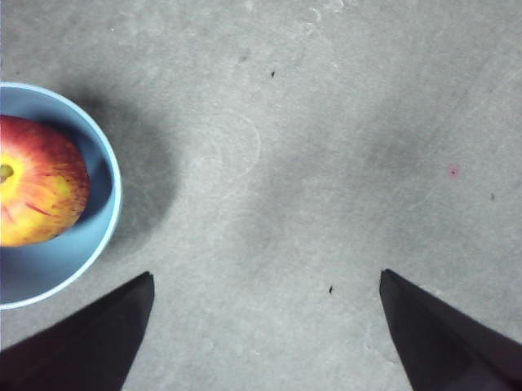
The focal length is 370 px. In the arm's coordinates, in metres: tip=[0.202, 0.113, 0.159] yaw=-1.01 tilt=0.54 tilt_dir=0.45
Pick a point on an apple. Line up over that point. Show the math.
Apple: pixel (44, 177)
Spot straight below the gripper: (253, 268)
Gap right in the image: about -0.110 m
Gap up in the image: about 0.048 m
Image right, in the arm's axes = (cos(yaw), sin(yaw)) = (cos(-1.01), sin(-1.01)) = (0.532, -0.847)
Image up, in the arm's axes = (-sin(yaw), cos(yaw)) = (0.847, 0.532)
Move = gap right * image right + gap up * image up = -0.110 * (0.532, -0.847) + 0.048 * (0.847, 0.532) = (-0.018, 0.119) m
Goal = tip + move = (0.202, 0.113) + (-0.018, 0.119) = (0.184, 0.232) m
Distance to move = sqrt((-0.018)^2 + 0.119^2) = 0.120 m
Lined up before the move (within 0.02 m)? 0.120 >= 0.02, so no
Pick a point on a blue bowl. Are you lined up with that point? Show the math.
Blue bowl: pixel (35, 270)
Spot straight below the gripper: (253, 268)
Gap right in the image: about -0.130 m
Gap up in the image: about -0.001 m
Image right, in the arm's axes = (cos(yaw), sin(yaw)) = (cos(-1.01), sin(-1.01)) = (0.532, -0.847)
Image up, in the arm's axes = (-sin(yaw), cos(yaw)) = (0.847, 0.532)
Move = gap right * image right + gap up * image up = -0.130 * (0.532, -0.847) + (-0.001) * (0.847, 0.532) = (-0.070, 0.110) m
Goal = tip + move = (0.202, 0.113) + (-0.070, 0.110) = (0.132, 0.223) m
Distance to move = sqrt((-0.070)^2 + 0.110^2) = 0.130 m
Lined up (within 0.02 m)? 0.130 >= 0.02, so no
